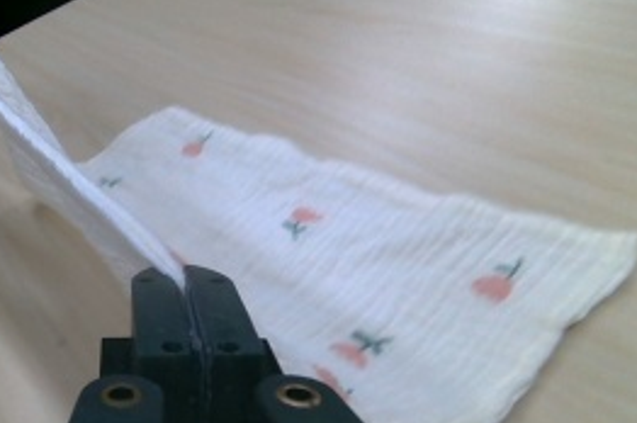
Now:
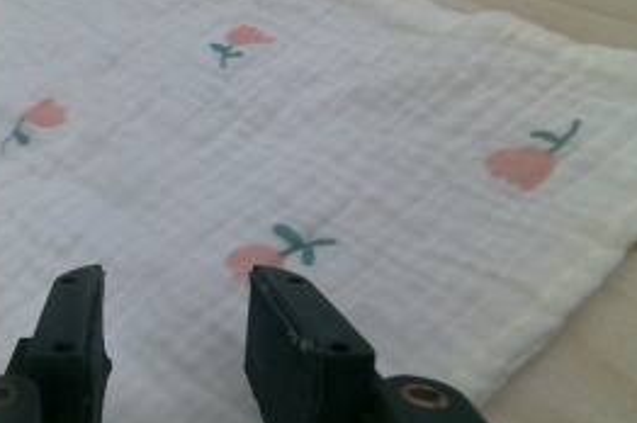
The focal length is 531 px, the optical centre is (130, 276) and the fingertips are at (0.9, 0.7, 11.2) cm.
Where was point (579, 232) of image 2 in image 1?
[534, 323]
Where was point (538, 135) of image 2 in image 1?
[499, 268]
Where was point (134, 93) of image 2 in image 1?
[239, 258]
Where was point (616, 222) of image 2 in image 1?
[553, 316]
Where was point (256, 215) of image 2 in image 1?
[339, 326]
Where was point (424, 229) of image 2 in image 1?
[444, 328]
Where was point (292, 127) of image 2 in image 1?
[348, 271]
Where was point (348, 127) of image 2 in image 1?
[384, 269]
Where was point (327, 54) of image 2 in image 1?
[359, 223]
